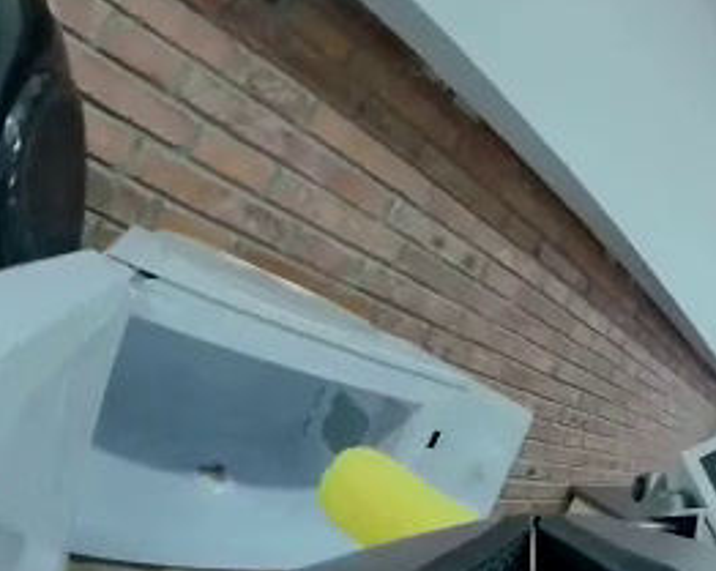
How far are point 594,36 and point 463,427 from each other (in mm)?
736

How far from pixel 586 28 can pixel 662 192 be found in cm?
46.2

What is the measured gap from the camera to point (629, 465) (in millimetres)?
1285

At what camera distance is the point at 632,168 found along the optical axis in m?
0.74

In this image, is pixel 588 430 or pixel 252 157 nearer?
pixel 252 157

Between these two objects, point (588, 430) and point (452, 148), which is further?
point (588, 430)

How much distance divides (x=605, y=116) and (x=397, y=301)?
543 mm

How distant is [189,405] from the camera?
548 mm

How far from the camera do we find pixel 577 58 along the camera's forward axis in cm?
62.3

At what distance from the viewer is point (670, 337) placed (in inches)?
48.44

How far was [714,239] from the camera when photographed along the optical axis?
100.1 cm

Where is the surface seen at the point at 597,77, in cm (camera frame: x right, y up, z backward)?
(41.8, 41.2, -65.1)

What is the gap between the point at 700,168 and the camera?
2.905ft

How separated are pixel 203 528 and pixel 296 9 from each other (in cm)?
64.6

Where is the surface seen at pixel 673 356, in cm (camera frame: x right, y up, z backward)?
(120.2, -27.6, -126.7)

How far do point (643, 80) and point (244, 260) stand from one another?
2.849 feet

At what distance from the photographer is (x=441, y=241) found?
29.32 inches

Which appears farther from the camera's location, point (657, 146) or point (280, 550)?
point (657, 146)

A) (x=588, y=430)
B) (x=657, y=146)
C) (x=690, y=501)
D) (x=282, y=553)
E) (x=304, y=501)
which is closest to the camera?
(x=690, y=501)

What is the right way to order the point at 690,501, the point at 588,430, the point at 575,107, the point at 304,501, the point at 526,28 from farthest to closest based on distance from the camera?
1. the point at 588,430
2. the point at 575,107
3. the point at 526,28
4. the point at 304,501
5. the point at 690,501

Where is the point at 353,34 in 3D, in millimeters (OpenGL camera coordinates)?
(-28, 380, -609)

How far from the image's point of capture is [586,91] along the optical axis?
0.65 m

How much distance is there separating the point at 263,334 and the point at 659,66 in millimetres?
1000
